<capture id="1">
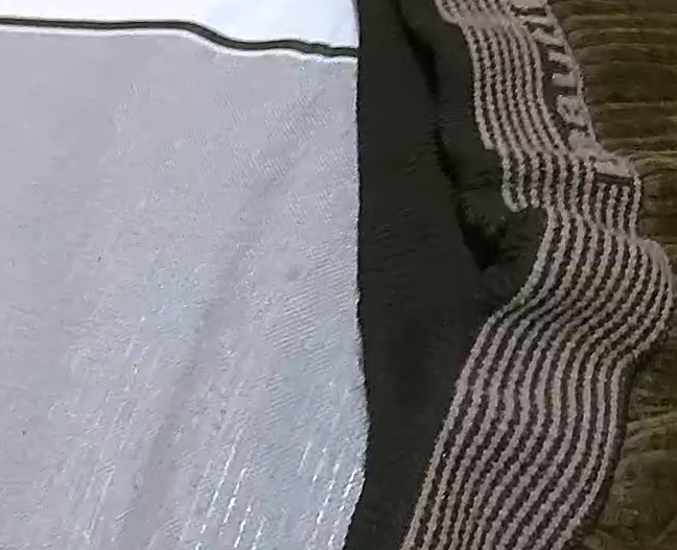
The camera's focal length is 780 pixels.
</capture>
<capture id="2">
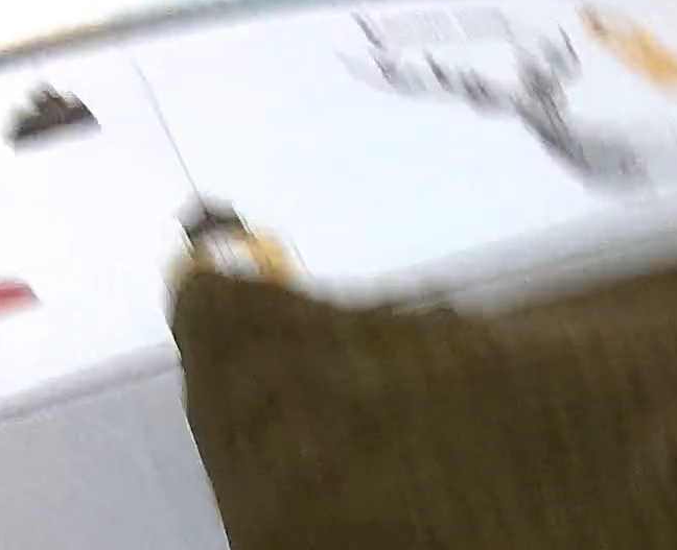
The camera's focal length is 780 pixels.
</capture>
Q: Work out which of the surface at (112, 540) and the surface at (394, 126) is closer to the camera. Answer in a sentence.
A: Between the surface at (112, 540) and the surface at (394, 126), the one that comes first in depth is the surface at (112, 540).
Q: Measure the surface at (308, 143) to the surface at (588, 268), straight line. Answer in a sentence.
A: Taking depth into account, the surface at (308, 143) and the surface at (588, 268) are 17.9cm apart.
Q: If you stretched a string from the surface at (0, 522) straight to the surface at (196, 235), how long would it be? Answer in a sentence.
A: The surface at (0, 522) and the surface at (196, 235) sit about 17.8cm from each other.
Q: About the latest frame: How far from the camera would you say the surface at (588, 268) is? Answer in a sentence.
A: From where the picture was taken, the surface at (588, 268) is about 39.0cm away.
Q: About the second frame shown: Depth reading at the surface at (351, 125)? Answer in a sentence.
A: The picture puts the surface at (351, 125) at a depth of 47.8cm.
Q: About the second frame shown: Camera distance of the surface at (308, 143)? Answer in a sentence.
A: The camera is separated from the surface at (308, 143) by 46.0cm.
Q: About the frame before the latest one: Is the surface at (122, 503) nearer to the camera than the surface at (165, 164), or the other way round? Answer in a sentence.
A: The surface at (165, 164) and the surface at (122, 503) differ in depth, and the closer of them is the surface at (122, 503).
